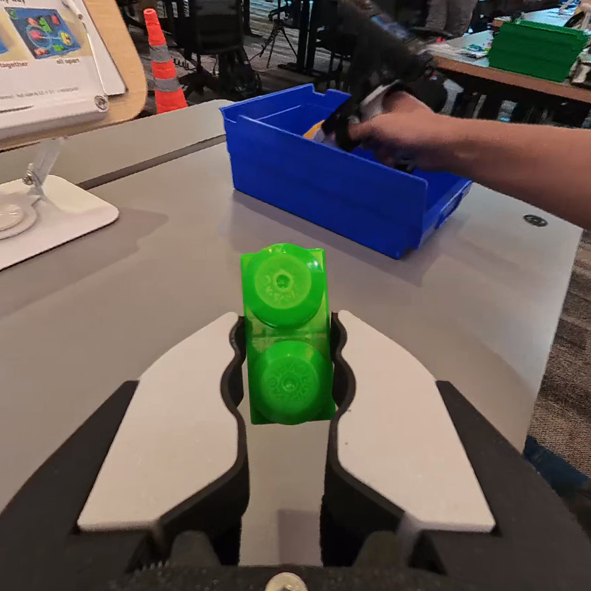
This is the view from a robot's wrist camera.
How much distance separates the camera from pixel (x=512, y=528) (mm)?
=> 56 millimetres
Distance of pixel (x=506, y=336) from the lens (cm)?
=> 36.6 centimetres
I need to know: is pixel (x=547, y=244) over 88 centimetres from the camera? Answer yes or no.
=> No
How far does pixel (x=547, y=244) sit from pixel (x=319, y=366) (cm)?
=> 52.9 centimetres
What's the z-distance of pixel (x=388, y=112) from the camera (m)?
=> 0.470 metres
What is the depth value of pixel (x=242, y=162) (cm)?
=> 51.7 centimetres
